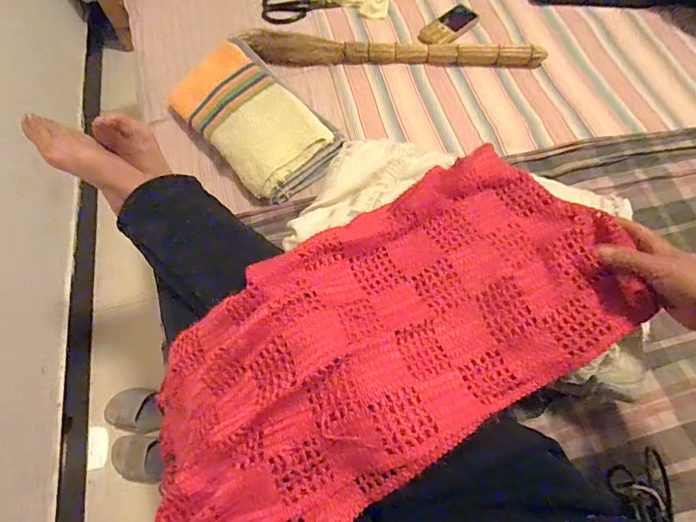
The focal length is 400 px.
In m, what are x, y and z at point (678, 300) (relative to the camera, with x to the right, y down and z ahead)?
(0.329, 0.039, 0.400)

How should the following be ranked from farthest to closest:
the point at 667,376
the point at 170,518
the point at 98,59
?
the point at 98,59
the point at 667,376
the point at 170,518

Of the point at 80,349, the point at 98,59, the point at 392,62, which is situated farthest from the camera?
the point at 98,59

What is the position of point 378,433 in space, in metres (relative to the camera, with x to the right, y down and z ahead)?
(0.029, 0.166, 0.389)

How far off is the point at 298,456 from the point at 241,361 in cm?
11.5

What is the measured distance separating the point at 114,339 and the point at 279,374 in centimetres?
84.4

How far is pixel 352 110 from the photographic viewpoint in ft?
2.470

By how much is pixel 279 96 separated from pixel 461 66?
349 millimetres

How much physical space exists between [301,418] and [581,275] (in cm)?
34.8

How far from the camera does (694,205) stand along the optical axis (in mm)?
628

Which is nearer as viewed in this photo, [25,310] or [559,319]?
[559,319]

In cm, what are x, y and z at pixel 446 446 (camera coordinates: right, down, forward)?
(9.3, 17.7, 38.4)

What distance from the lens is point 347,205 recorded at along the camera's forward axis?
0.568 metres

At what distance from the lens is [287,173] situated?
668 mm

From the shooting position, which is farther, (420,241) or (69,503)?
(69,503)

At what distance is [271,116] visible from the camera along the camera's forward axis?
2.315 feet

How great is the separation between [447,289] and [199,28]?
795mm

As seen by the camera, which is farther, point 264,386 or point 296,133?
point 296,133

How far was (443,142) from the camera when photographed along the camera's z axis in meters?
0.703

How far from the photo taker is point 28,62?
138.1 cm

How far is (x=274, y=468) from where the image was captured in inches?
15.70

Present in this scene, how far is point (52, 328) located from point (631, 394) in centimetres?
116.3

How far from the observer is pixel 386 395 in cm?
40.1
